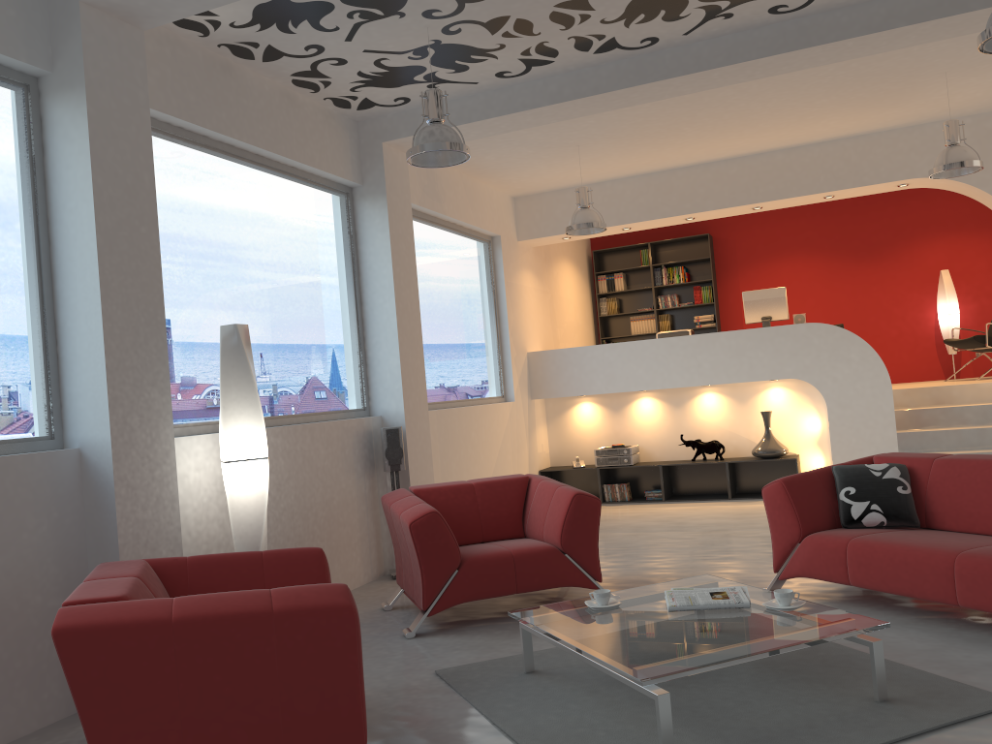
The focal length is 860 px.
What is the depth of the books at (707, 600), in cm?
379.3
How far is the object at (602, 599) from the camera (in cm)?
386.7
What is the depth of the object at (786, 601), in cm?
360.1
